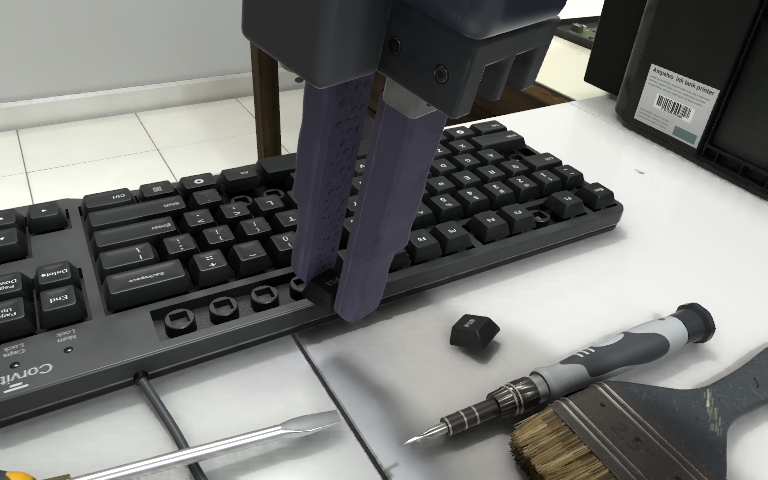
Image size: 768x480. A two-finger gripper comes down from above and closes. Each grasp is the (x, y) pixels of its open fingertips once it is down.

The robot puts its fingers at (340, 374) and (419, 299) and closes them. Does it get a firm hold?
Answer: No

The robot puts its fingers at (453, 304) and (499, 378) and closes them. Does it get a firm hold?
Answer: Yes

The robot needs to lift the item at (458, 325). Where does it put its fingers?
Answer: [[435, 318], [512, 358]]

